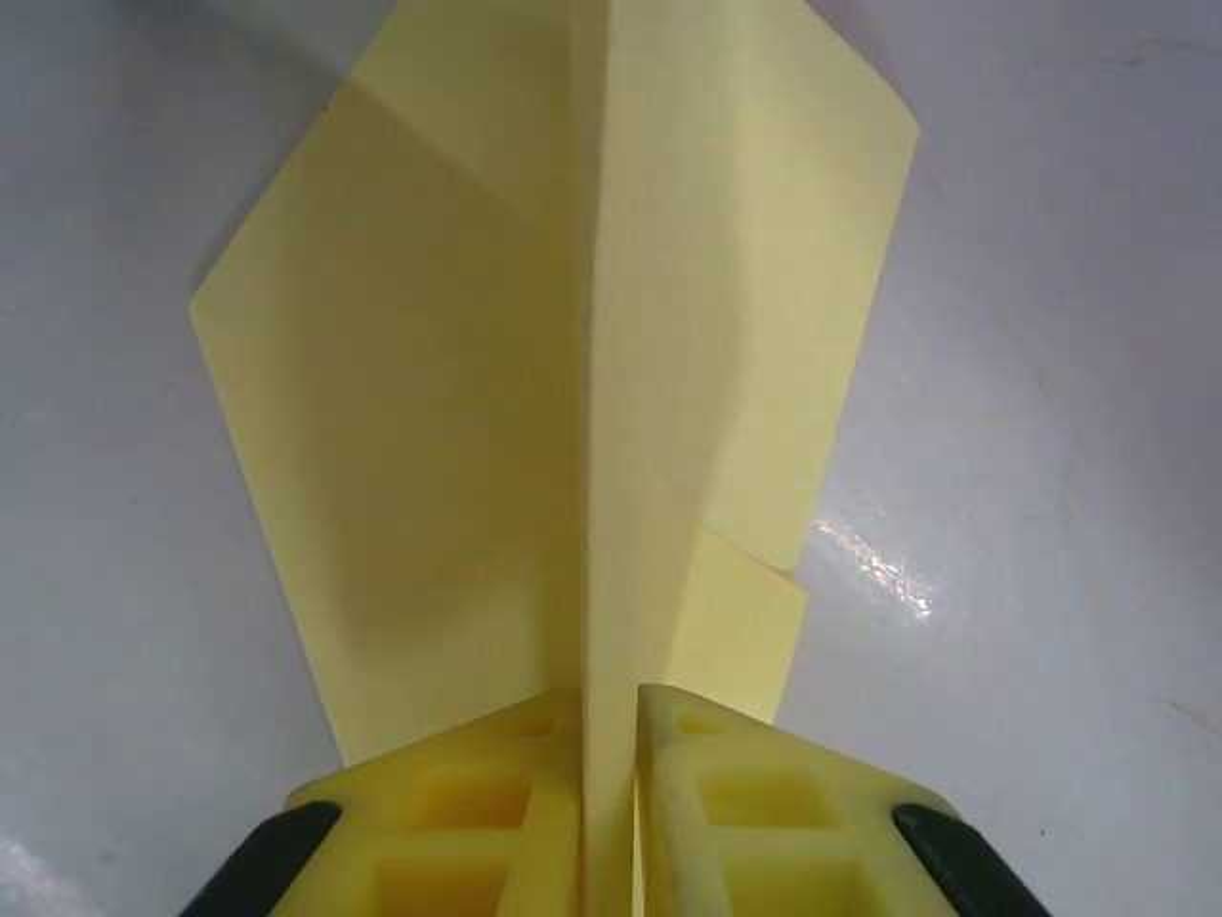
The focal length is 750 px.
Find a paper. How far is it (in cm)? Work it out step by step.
Location: (531, 323)
Edge pixels: (199, 338), (815, 484)
Span in pixels = √((815 − 199)² + (484 − 338)²) = 633 px
True span ≈ 9.7 cm
Depth = focal length × true span ÷ span in pixels = 750 × 9.7 ÷ 633 = 11.5 cm
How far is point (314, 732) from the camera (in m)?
0.096
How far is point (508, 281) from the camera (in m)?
0.120
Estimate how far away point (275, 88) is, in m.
0.119
